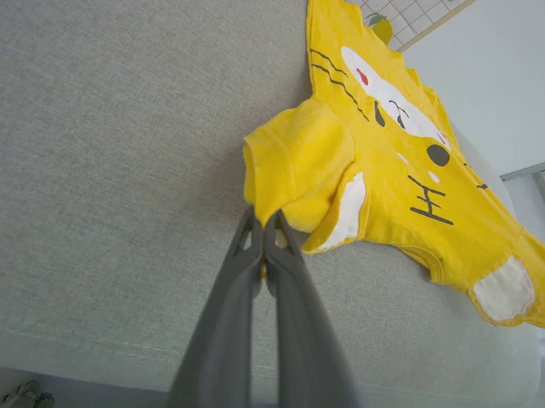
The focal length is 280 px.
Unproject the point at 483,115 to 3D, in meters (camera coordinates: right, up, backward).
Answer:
(0.972, 0.411, -1.302)

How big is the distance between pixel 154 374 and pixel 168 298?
1.74 inches

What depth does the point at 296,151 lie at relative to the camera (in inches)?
5.69

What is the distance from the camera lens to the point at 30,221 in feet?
0.441

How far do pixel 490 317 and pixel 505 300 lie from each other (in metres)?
0.025

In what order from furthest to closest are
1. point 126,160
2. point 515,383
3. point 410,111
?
1. point 515,383
2. point 410,111
3. point 126,160

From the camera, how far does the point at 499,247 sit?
1.061 ft

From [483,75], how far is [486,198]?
109.9 centimetres

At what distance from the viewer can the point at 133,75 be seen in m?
0.174

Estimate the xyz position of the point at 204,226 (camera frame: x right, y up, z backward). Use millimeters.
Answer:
(-47, -15, -187)

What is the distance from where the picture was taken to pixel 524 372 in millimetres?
464

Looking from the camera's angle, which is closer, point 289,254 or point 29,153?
point 289,254

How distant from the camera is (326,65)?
0.284 meters

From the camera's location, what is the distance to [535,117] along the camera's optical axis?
1.253 metres

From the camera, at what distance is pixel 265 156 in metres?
0.140

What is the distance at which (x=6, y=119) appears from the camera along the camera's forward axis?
13.2 cm

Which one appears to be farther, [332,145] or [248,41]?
[248,41]

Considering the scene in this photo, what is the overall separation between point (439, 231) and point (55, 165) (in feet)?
1.135

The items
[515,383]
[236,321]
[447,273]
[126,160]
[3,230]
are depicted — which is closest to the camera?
[236,321]

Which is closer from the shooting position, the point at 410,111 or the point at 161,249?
the point at 161,249

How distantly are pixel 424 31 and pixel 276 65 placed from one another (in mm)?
869

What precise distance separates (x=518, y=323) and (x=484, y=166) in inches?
16.87

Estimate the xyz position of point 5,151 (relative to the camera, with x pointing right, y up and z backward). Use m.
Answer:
(-0.139, 0.027, -0.131)
